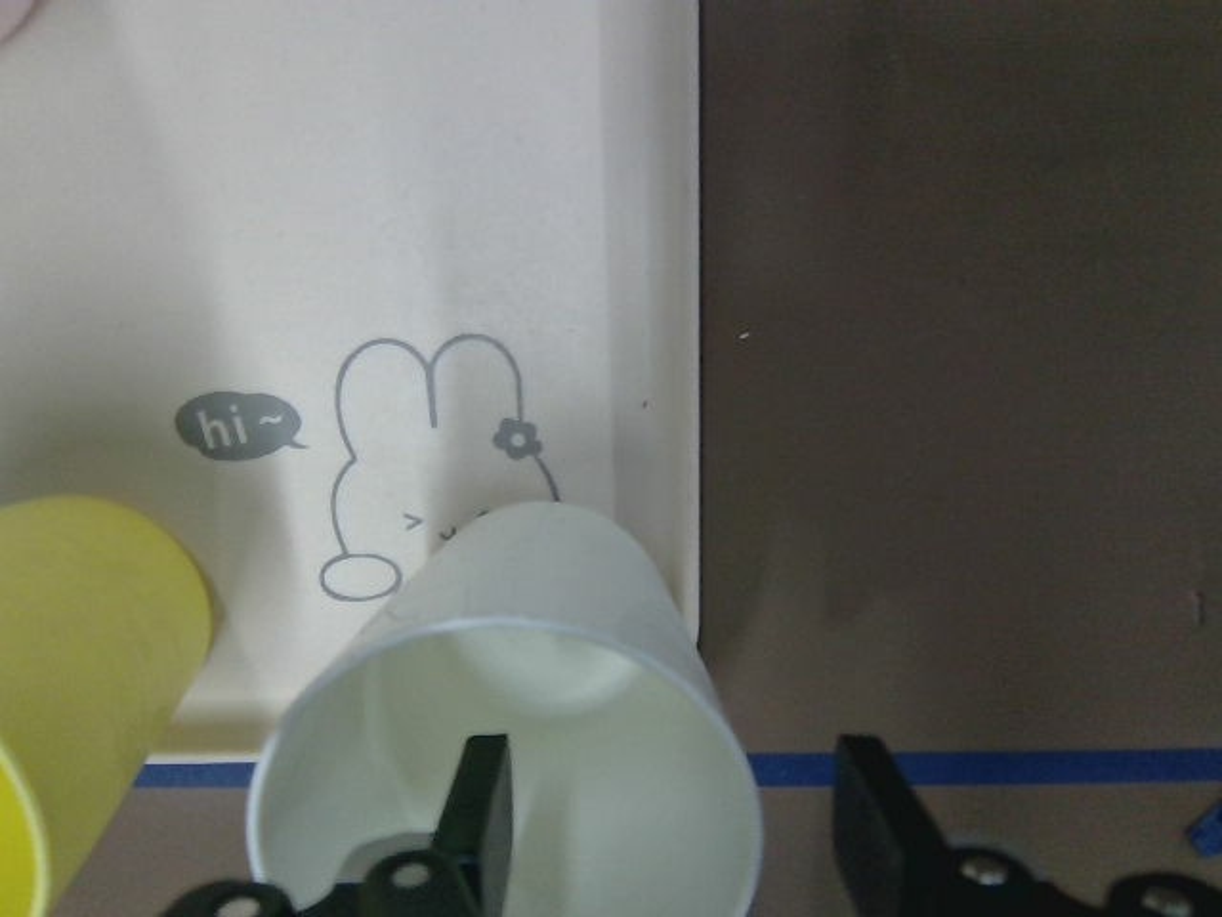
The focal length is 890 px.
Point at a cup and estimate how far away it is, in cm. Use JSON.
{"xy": [625, 812], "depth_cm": 17.9}
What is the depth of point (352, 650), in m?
0.131
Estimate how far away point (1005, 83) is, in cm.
18.1
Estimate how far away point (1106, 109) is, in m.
0.182
